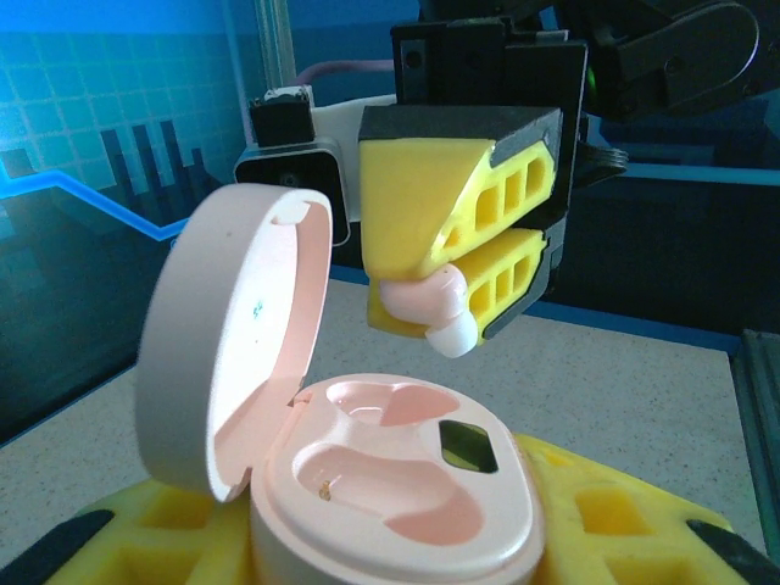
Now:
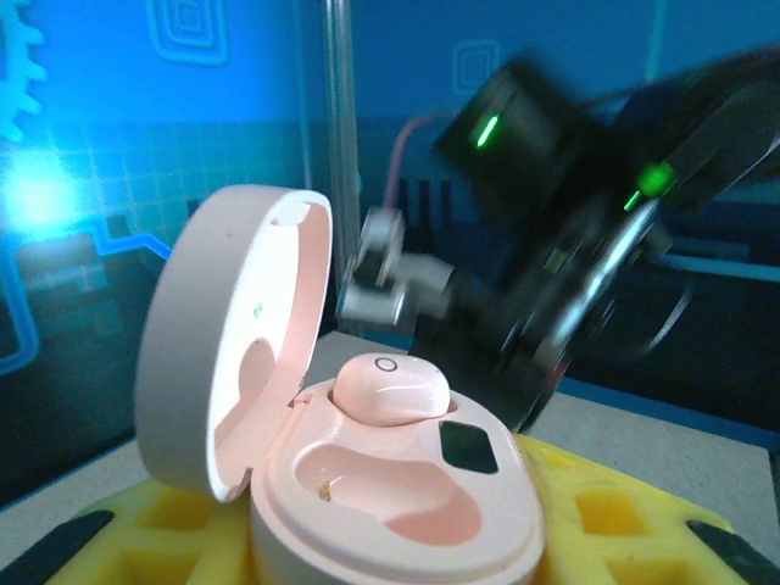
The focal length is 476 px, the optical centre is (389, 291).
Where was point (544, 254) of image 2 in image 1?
moved
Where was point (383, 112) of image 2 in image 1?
[321, 22]
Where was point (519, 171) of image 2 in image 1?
moved
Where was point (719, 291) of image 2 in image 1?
[682, 198]
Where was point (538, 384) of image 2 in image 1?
moved
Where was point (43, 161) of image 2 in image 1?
out of view
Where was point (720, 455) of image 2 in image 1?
[684, 361]
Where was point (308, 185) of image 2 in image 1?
[244, 111]
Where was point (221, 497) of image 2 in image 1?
on the gripper
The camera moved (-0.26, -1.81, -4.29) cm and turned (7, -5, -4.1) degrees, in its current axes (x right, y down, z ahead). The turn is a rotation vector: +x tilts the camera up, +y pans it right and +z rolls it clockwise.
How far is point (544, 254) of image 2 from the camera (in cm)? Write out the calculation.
Same point in image 1: it moved, so can't triangulate
Depth by eye ≈ 24.2 cm
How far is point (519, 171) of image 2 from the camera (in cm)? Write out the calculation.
Same point in image 1: it moved, so can't triangulate
Depth by eye ≈ 23.7 cm
